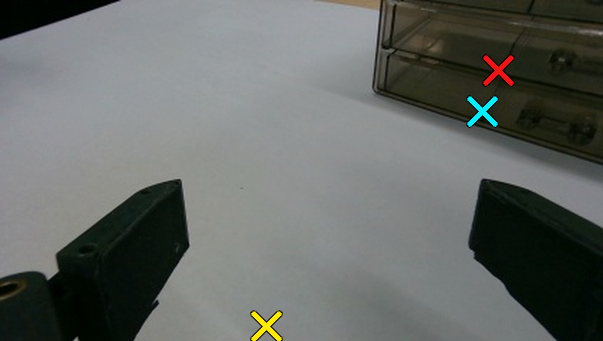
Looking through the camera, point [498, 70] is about 178 mm away.
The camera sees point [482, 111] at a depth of 197 mm.
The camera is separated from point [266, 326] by 130 mm.
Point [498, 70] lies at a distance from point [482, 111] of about 28 mm.
